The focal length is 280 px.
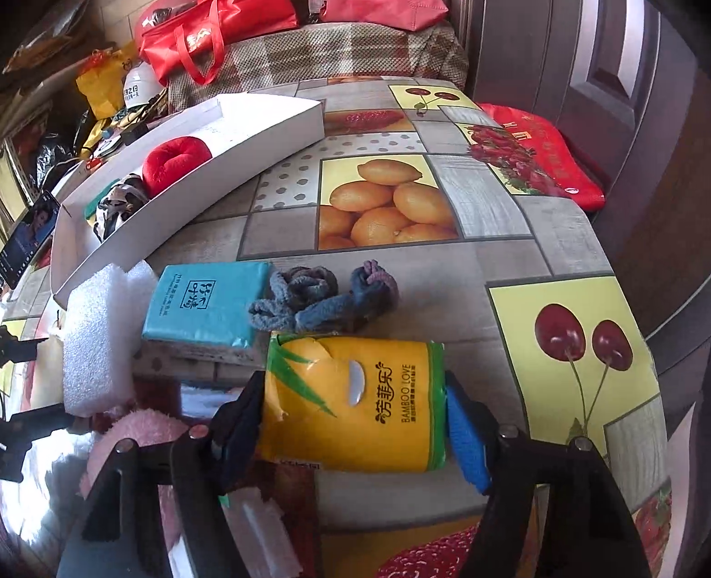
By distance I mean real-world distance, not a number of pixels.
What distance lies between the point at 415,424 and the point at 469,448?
0.02 m

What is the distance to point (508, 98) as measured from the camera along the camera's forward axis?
483mm

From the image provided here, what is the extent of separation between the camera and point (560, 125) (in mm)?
416

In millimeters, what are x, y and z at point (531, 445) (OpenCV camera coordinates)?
(52, 45, 62)

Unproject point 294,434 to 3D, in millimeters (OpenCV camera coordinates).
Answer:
(-21, 49, 86)

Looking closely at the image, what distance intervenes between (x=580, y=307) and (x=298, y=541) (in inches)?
7.98

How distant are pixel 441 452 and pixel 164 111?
933 mm

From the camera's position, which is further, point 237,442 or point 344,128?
point 344,128

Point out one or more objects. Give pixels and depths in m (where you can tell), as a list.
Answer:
- yellow tissue pack [351, 403]: 0.091 m
- teal tissue pack [205, 303]: 0.123 m
- grey-blue knitted cloth [320, 293]: 0.111 m
- phone [27, 238]

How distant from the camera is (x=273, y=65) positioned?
467mm

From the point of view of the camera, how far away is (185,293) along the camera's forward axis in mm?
127

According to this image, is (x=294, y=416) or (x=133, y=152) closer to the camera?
(x=294, y=416)

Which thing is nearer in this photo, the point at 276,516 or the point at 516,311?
the point at 276,516

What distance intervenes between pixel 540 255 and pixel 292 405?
177 mm

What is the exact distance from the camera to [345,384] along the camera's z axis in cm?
9.4

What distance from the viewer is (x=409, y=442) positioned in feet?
0.28

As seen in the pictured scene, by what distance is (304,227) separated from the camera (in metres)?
0.19

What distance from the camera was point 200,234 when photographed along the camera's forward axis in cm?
19.3
